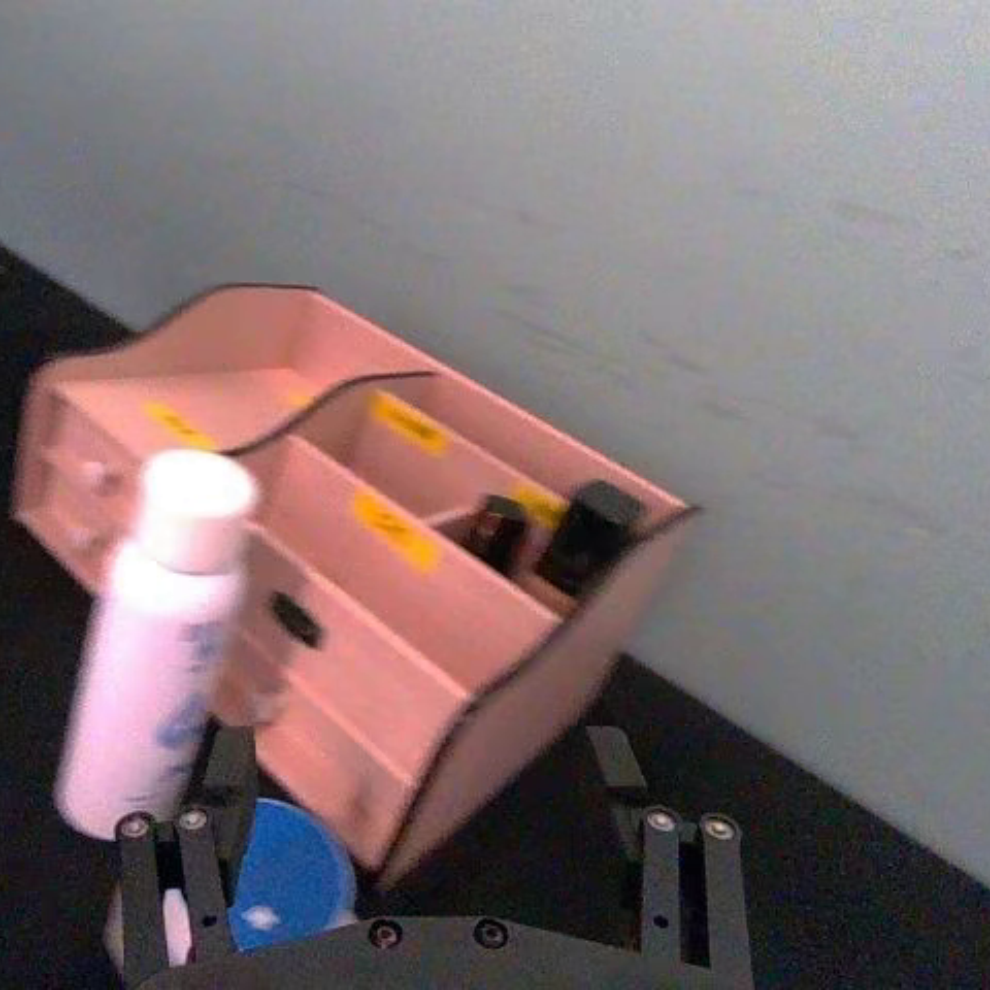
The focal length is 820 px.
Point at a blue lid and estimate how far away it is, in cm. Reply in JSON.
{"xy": [281, 889], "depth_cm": 24.1}
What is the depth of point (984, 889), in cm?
43.7
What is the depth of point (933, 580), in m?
0.432
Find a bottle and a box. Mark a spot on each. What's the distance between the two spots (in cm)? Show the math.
Bottle: at (151, 661), depth ≈ 25.3 cm
Box: at (349, 621), depth ≈ 31.3 cm
Offset across the image ≈ 5.9 cm
Depth offset = 31.3 - 25.3 = 6.0 cm
Total distance = sqrt(offset across the image^2 + depth offset^2) = sqrt(5.9^2 + 6.0^2) = 8.4 cm
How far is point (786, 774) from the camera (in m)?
0.469
